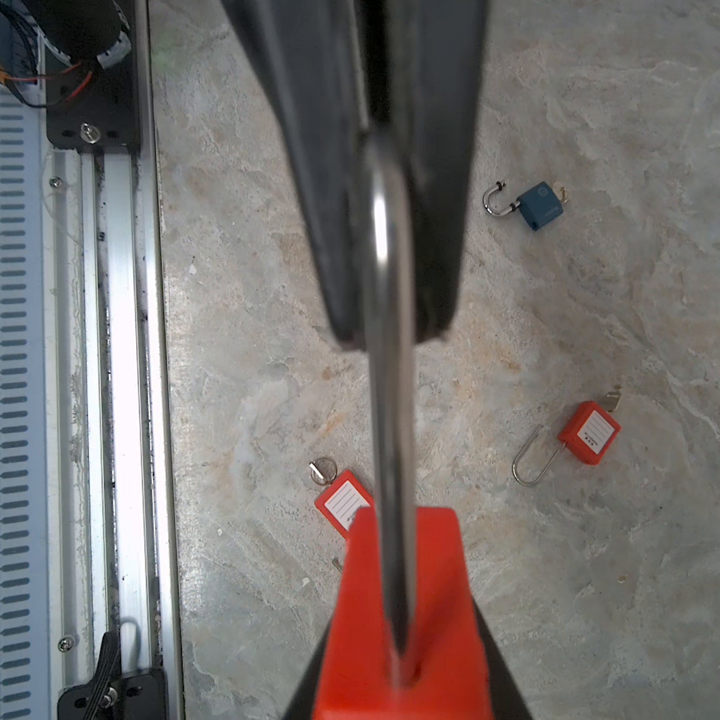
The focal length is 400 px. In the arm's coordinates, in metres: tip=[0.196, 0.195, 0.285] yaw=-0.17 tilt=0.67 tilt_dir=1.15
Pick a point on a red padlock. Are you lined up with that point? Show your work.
Red padlock: at (342, 501)
Spot straight below the gripper: (332, 511)
Offset right in the picture ~ 0.008 m
Offset up in the picture ~ 0.007 m
Picture right, in the arm's axes = (cos(yaw), sin(yaw)) = (cos(-0.17), sin(-0.17)) = (0.986, -0.169)
Picture up, in the arm's axes = (-sin(yaw), cos(yaw)) = (0.169, 0.986)
Move = offset right * picture right + offset up * picture up = 0.008 * (0.986, -0.169) + 0.007 * (0.169, 0.986) = (0.009, 0.006) m
New position = tip + move = (0.196, 0.195) + (0.009, 0.006) = (0.205, 0.201) m
Length of the move = sqrt(0.009**2 + 0.006**2) = 0.011 m
Lined up (within 0.02 m)? 0.011 < 0.02, so yes
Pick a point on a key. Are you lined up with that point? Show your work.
Key: at (322, 468)
Spot straight below the gripper: (332, 511)
Offset right in the picture ~ -0.009 m
Offset up in the picture ~ 0.033 m
Picture right, in the arm's axes = (cos(yaw), sin(yaw)) = (cos(-0.17), sin(-0.17)) = (0.986, -0.169)
Picture up, in the arm's axes = (-sin(yaw), cos(yaw)) = (0.169, 0.986)
Move = offset right * picture right + offset up * picture up = -0.009 * (0.986, -0.169) + 0.033 * (0.169, 0.986) = (-0.003, 0.034) m
New position = tip + move = (0.196, 0.195) + (-0.003, 0.034) = (0.193, 0.229) m
Length of the move = sqrt((-0.003)**2 + 0.034**2) = 0.034 m
Lined up (within 0.02 m)? 0.034 >= 0.02, so no
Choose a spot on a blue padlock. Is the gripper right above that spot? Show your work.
Blue padlock: at (540, 204)
Spot straight below the gripper: (332, 511)
Offset right in the picture ~ 0.204 m
Offset up in the picture ~ 0.282 m
Picture right, in the arm's axes = (cos(yaw), sin(yaw)) = (cos(-0.17), sin(-0.17)) = (0.986, -0.169)
Picture up, in the arm's axes = (-sin(yaw), cos(yaw)) = (0.169, 0.986)
Move = offset right * picture right + offset up * picture up = 0.204 * (0.986, -0.169) + 0.282 * (0.169, 0.986) = (0.249, 0.244) m
New position = tip + move = (0.196, 0.195) + (0.249, 0.244) = (0.445, 0.439) m
Length of the move = sqrt(0.249**2 + 0.244**2) = 0.349 m
Lined up (within 0.02 m)? 0.349 >= 0.02, so no
